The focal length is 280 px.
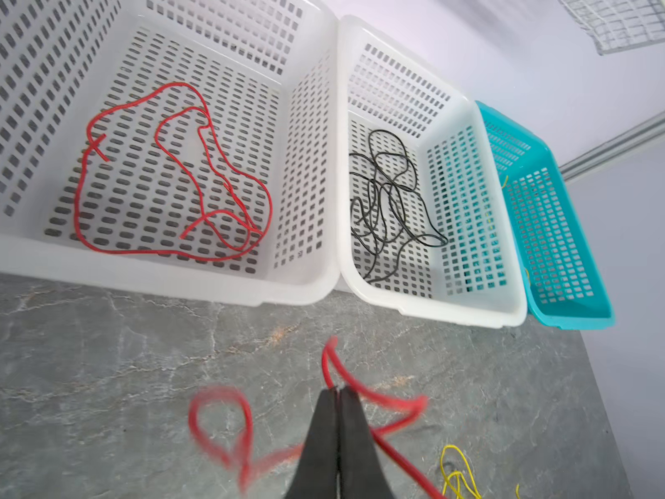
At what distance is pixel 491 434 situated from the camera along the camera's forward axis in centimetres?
39.1

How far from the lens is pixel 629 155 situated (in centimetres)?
62.2

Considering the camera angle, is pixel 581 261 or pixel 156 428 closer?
pixel 156 428

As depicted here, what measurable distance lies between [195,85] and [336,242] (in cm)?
26.5

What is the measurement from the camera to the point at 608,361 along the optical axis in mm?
591

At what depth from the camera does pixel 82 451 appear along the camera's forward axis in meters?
0.201

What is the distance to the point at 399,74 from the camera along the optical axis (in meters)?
0.408

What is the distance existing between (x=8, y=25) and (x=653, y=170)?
0.987m

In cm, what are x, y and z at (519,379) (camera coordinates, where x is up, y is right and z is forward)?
(-19.7, 30.4, 45.9)

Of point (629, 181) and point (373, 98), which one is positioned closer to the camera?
point (373, 98)

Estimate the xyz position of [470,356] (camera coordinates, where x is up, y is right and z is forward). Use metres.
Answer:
(-0.148, 0.205, 0.419)

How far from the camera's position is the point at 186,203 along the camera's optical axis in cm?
28.1

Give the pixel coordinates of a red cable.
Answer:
(328, 363)

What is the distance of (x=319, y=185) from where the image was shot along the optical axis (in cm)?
26.6

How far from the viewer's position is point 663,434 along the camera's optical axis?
1.730ft

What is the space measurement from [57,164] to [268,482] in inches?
12.32

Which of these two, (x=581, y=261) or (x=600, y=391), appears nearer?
(x=581, y=261)

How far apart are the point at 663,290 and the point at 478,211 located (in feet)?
1.605
